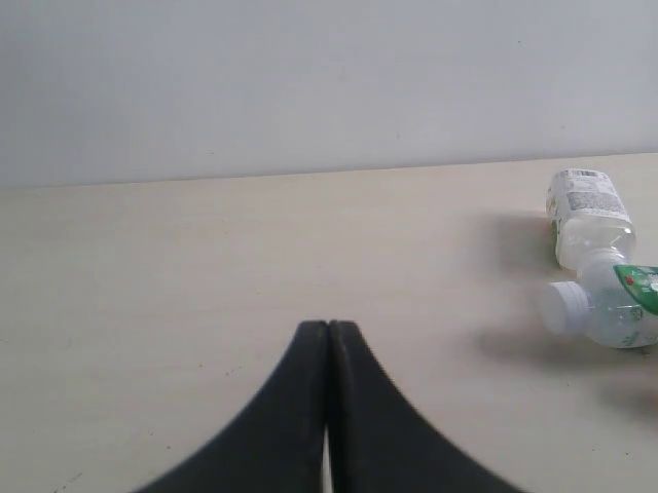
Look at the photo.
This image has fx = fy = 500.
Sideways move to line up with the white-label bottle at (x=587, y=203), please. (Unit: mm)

Centering the tool tip on the white-label bottle at (x=587, y=203) calls for a sideways translation of 246 millimeters right.

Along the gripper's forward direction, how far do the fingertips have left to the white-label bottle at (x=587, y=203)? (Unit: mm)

The along-axis distance from the fingertips to the white-label bottle at (x=587, y=203) works out to 361 millimeters.

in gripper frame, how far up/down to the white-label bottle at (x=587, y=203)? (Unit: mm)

The up/down offset of the white-label bottle at (x=587, y=203) from the tool axis, in the end effector's frame, is 81 millimeters down.

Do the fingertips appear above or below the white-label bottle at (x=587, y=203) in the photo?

The fingertips appear below the white-label bottle at (x=587, y=203) in the photo.

